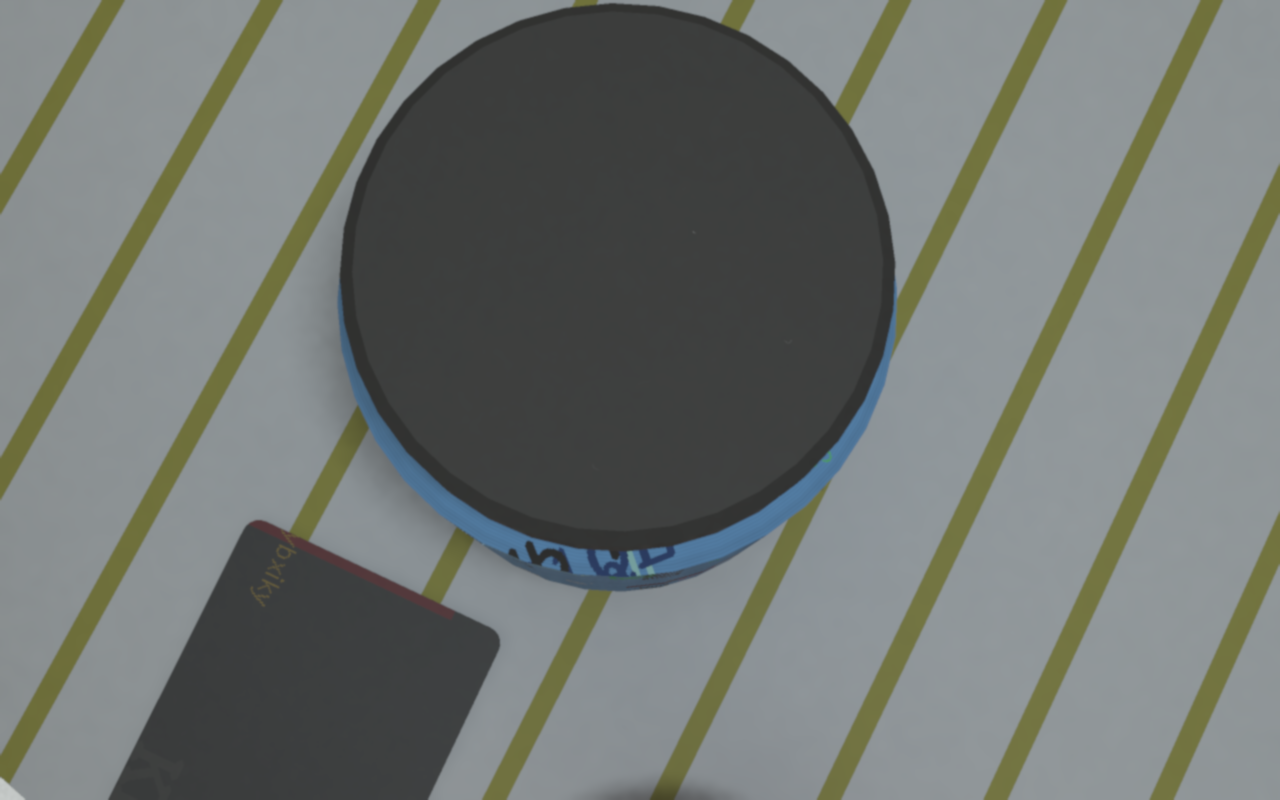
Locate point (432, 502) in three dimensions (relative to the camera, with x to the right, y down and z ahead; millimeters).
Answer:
(-30, 15, 238)

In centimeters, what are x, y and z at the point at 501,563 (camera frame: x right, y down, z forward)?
(-2.7, 3.1, 32.0)

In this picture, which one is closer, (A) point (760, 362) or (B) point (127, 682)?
(A) point (760, 362)

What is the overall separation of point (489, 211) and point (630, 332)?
0.025 meters

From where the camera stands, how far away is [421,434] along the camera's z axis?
0.720ft

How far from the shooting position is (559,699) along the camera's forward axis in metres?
0.316

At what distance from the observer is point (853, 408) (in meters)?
0.222

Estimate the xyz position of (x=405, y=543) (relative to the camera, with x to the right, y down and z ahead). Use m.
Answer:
(-0.045, 0.027, 0.320)

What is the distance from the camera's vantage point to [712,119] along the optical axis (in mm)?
226

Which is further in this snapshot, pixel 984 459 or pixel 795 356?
pixel 984 459

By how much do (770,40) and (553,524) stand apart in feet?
0.496

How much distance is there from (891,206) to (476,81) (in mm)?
127

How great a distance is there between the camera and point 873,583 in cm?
32.0

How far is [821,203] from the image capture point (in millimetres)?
225

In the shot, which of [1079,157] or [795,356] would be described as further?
[1079,157]

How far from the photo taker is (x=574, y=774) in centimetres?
31.4

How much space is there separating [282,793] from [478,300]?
133 mm

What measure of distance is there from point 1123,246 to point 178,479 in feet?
0.624

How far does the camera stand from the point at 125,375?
12.74 inches

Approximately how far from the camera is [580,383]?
221 mm
